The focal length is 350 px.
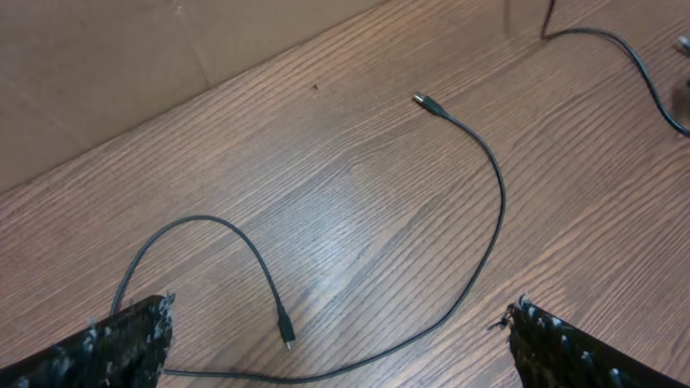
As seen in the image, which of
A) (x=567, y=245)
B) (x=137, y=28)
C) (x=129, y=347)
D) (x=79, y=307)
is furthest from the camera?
(x=567, y=245)

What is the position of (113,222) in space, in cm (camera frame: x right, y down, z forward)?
(-24.1, 2.9, 36.0)

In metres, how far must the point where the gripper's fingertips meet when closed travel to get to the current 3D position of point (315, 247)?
0.283

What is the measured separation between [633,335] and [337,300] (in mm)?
331

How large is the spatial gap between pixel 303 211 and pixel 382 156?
0.113m

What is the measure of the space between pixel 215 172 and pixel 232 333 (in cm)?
17.0

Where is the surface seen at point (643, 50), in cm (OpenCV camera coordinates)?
(43.5, -21.2, 50.9)

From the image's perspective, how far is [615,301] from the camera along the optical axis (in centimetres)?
39.4

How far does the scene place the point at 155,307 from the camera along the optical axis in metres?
0.088

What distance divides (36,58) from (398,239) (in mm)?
357

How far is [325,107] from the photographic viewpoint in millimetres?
424

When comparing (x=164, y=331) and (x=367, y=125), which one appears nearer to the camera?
(x=164, y=331)

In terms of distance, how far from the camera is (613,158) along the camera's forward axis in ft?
1.472

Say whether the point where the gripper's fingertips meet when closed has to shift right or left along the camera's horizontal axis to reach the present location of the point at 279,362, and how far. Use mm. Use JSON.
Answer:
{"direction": "left", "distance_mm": 64}

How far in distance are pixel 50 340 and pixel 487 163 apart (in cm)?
49.2

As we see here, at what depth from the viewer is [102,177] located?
0.372 m

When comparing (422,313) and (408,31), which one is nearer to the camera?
(422,313)

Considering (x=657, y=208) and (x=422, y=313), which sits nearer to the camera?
(x=422, y=313)

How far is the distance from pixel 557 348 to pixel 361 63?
1.396 feet

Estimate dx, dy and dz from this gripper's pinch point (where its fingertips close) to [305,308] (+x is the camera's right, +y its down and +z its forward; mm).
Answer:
(-40, 83, 261)

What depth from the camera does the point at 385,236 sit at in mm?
387

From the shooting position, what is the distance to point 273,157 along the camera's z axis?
39.9cm

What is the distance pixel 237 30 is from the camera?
1.213 feet

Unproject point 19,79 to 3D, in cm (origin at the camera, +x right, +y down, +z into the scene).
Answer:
(-26.0, -9.2, 27.7)

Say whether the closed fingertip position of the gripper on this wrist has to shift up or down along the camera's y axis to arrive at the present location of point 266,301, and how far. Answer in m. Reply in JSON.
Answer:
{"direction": "down", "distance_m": 0.074}

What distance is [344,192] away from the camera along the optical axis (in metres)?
0.396

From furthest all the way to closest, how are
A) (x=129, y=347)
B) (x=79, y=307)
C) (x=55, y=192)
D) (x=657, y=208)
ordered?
1. (x=657, y=208)
2. (x=55, y=192)
3. (x=79, y=307)
4. (x=129, y=347)
